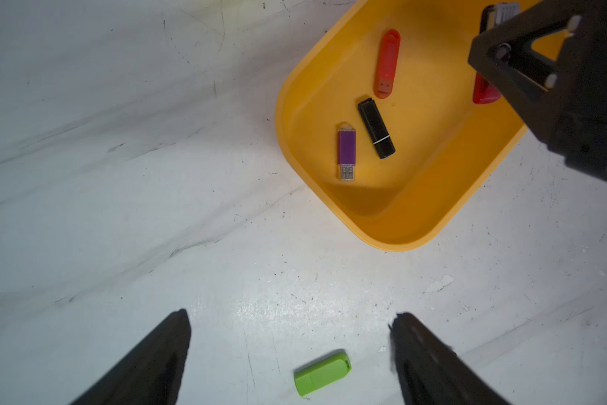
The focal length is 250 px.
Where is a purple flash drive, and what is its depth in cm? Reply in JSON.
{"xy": [348, 133], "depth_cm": 24.3}
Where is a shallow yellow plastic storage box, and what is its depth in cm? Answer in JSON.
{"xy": [452, 138], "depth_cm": 25.9}
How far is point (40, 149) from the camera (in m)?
0.23
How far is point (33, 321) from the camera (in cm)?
22.7
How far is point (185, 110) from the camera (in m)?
0.24
